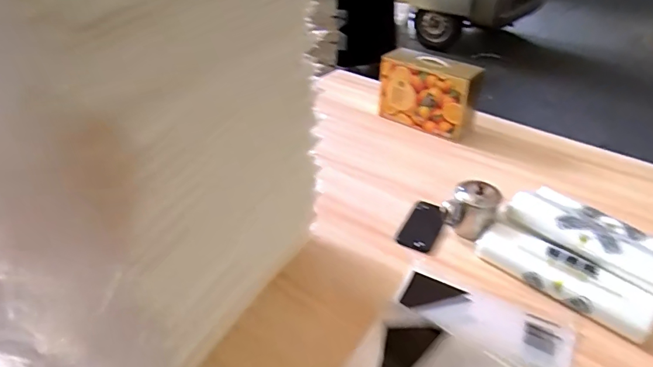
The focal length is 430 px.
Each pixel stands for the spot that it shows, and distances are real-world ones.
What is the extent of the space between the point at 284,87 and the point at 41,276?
351 mm

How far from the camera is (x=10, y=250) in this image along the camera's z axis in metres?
0.30

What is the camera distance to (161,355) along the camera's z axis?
0.50m

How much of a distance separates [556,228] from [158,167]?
696mm

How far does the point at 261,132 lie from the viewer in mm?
562

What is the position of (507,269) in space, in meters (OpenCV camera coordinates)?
(0.328, 0.156, 0.771)

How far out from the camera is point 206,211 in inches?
19.78

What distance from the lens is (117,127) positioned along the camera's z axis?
33.0 centimetres

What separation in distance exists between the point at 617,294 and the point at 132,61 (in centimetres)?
76.8

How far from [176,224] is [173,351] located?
0.567 ft

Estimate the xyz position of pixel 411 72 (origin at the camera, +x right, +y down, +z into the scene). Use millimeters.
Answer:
(222, -289, 1109)

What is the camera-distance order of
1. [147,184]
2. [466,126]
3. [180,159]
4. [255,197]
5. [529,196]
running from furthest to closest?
1. [466,126]
2. [529,196]
3. [255,197]
4. [180,159]
5. [147,184]

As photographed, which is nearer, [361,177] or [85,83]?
[85,83]

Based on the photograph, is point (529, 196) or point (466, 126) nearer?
point (529, 196)

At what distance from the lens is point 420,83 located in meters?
1.11

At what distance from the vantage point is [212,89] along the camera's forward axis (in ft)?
1.45

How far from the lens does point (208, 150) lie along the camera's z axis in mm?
481

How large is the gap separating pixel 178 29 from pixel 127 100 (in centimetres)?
7.4

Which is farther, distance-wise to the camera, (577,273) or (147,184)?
(577,273)

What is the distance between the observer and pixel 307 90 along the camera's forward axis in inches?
24.62

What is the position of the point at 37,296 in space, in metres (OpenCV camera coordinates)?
(-0.215, 0.084, 0.334)

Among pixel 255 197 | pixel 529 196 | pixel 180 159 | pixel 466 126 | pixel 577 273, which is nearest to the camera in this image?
pixel 180 159

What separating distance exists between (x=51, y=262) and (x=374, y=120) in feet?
3.26
